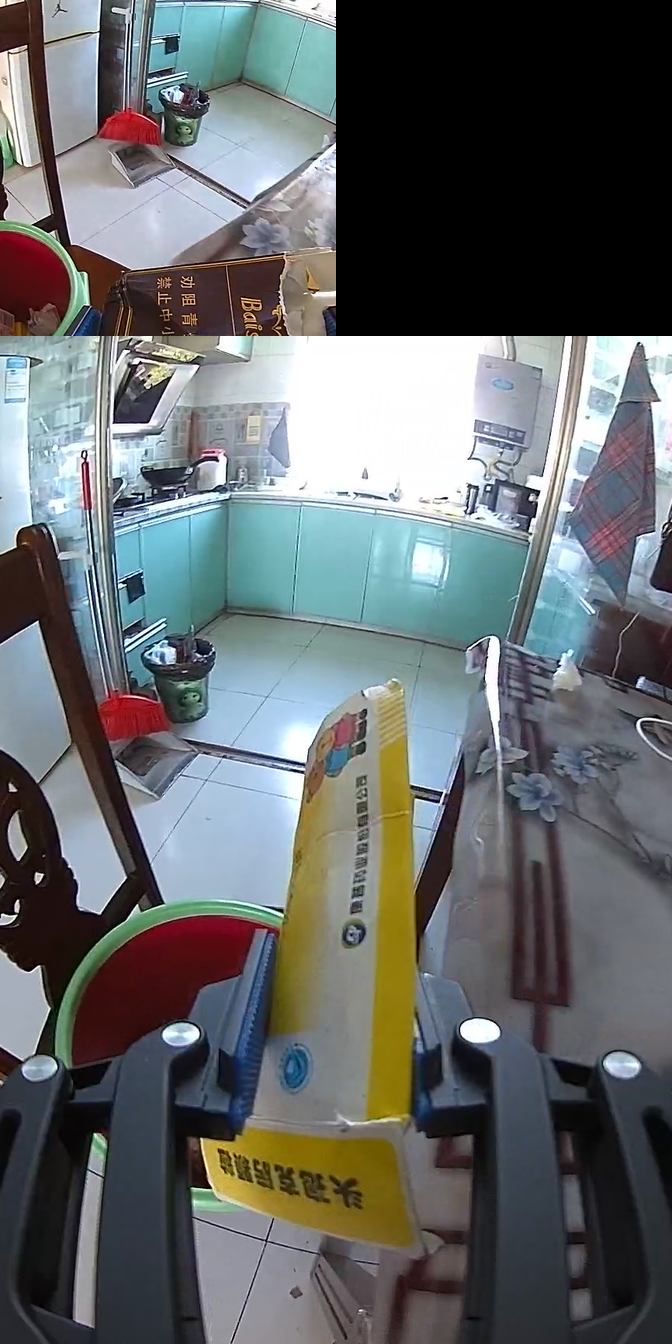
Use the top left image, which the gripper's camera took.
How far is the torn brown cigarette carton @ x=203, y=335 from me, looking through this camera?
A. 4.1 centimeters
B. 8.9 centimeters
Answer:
B
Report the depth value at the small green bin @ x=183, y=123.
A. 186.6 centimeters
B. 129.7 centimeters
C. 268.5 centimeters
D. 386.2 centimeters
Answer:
A
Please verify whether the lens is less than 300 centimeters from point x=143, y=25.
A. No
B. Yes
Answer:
B
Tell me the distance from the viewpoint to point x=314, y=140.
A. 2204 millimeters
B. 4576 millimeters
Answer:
A
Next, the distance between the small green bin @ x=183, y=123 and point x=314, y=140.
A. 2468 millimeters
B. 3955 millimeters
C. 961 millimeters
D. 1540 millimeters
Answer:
C
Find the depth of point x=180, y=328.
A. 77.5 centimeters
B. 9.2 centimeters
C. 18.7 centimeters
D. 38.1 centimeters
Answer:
B
